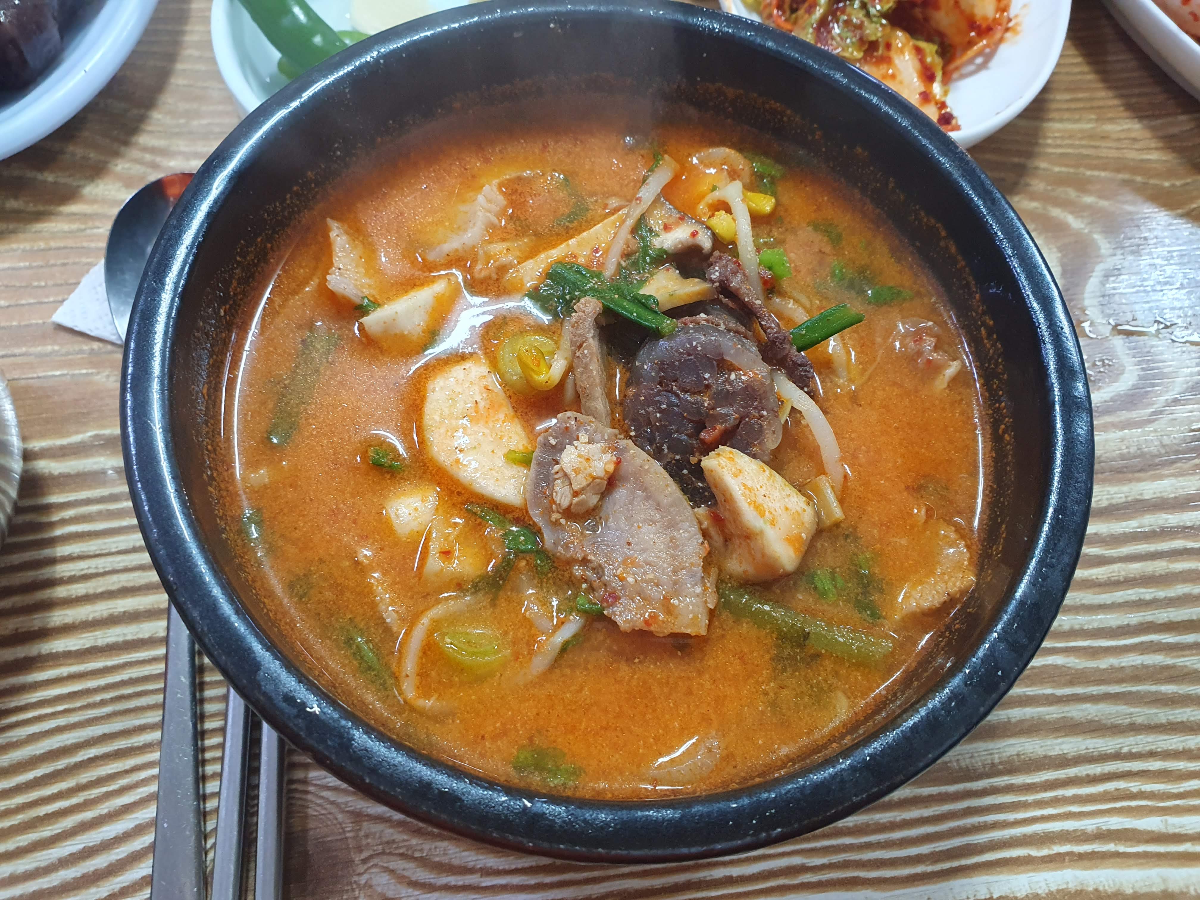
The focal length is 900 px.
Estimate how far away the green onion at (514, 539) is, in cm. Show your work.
Edge pixels: (468, 503), (552, 568)
True span ≈ 2.1 cm
Span in the image = √((552 - 468)² + (568 - 503)²) = 106 px
Depth = focal length × true span / span in the image = 900 × 2.1 / 106 = 17.8 cm
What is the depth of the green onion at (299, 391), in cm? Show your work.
Edge pixels: (327, 327), (271, 442)
True span ≈ 2.6 cm
Span in the image = √((327 - 271)² + (442 - 327)²) = 128 px
Depth = focal length × true span / span in the image = 900 × 2.6 / 128 = 18.3 cm
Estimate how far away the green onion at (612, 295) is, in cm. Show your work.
Edge pixels: (544, 280), (674, 330)
True span ≈ 2.9 cm
Span in the image = √((674 - 544)² + (330 - 280)²) = 139 px
Depth = focal length × true span / span in the image = 900 × 2.9 / 139 = 18.8 cm
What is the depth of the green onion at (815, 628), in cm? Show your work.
Edge pixels: (718, 593), (887, 654)
True span ≈ 3.4 cm
Span in the image = √((887 - 718)² + (654 - 593)²) = 180 px
Depth = focal length × true span / span in the image = 900 × 3.4 / 180 = 17.0 cm
